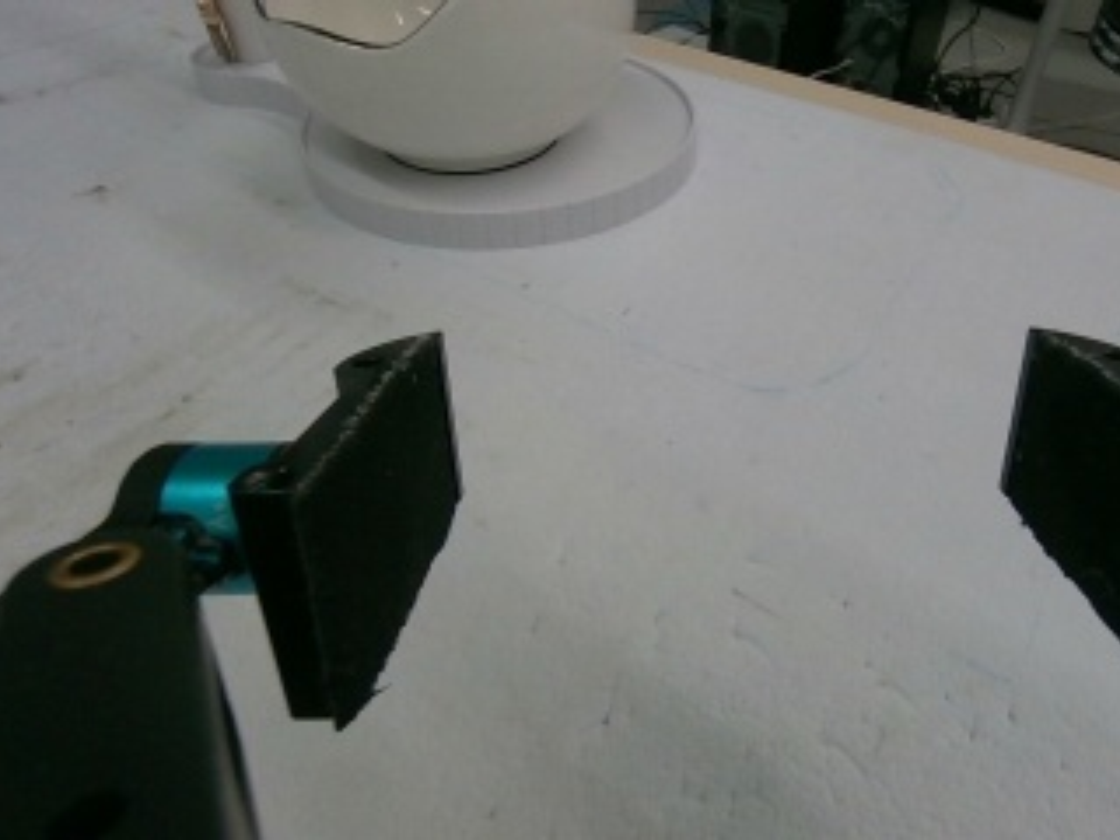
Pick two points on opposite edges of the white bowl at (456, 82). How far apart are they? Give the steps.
Actual size ≈ 11.0 cm
Opposite edges: (292, 85), (610, 85)
Size in the image = 610 - 292 = 318 px
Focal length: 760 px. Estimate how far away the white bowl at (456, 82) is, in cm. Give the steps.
Distance from the camera = focal length · actual size / size in the image = 760 · 11.0 / 318 = 26.3 cm
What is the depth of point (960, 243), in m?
0.29
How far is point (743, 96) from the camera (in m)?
0.38
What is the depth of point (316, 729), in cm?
15.6
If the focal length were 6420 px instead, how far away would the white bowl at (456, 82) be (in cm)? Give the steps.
Distance from the camera = focal length · actual size / size in the image = 6420 · 11.0 / 318 = 222.1 cm
